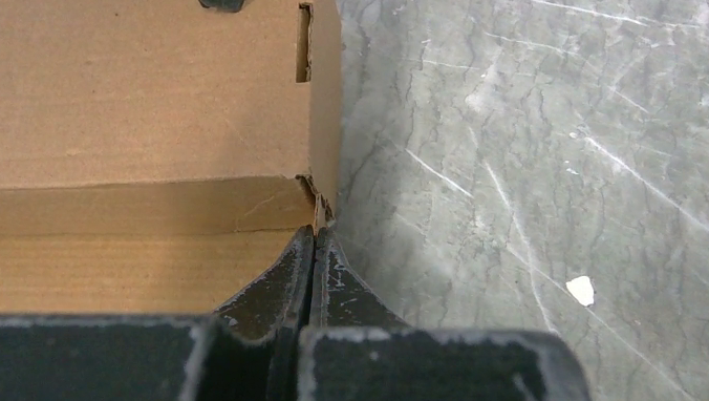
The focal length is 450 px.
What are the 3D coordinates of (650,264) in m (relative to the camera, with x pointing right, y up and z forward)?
(0.103, -0.022, 0.161)

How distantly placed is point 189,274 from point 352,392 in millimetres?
151

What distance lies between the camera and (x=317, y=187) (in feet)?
0.446

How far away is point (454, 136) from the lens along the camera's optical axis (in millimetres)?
182

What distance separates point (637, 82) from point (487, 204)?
8.0 cm

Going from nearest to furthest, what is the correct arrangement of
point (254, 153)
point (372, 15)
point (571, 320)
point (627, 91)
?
point (254, 153) < point (571, 320) < point (627, 91) < point (372, 15)

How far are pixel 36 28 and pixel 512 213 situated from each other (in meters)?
0.185

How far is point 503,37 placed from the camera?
0.194 meters

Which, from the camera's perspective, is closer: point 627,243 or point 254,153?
point 254,153

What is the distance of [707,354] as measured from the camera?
0.151 m

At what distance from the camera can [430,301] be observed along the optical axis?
0.164m

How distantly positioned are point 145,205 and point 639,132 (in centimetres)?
18.3

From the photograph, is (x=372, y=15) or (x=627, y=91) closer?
(x=627, y=91)

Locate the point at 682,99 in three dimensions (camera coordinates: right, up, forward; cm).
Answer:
(12.8, 4.0, 17.8)

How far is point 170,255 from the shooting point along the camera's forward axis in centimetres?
17.1

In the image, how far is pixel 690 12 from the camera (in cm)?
18.9

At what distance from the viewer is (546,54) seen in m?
0.189

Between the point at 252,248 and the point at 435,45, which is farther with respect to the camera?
the point at 435,45

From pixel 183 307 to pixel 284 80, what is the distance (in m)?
0.092

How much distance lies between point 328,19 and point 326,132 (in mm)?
44

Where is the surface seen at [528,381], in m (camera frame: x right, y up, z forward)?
(0.012, -0.013, 0.032)

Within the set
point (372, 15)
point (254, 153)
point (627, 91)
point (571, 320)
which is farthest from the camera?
point (372, 15)

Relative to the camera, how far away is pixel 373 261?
170mm
